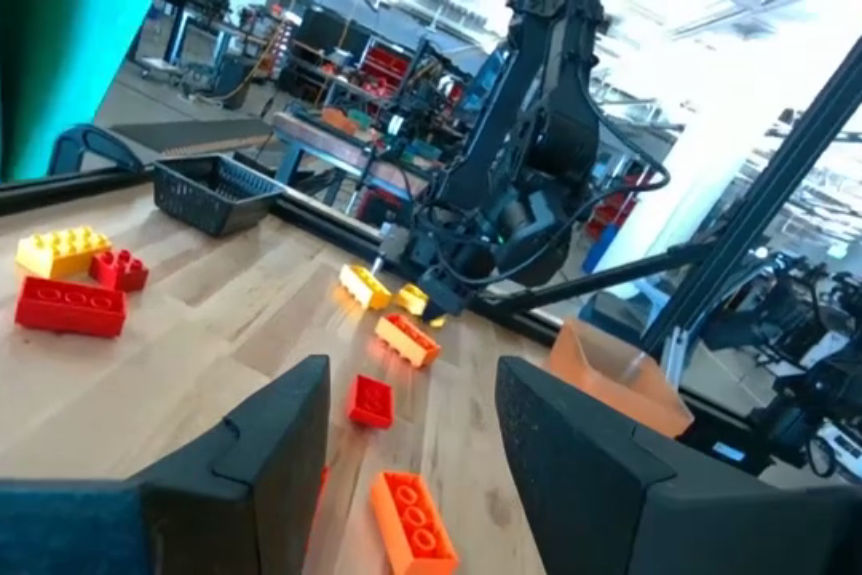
The orange block at 420,548 won't move. To reach it, does the small red block at 369,398 go up or down in the image? -> Down
gripper too close to the small red block at 369,398. which way should it move sideways, left or right? -> Right
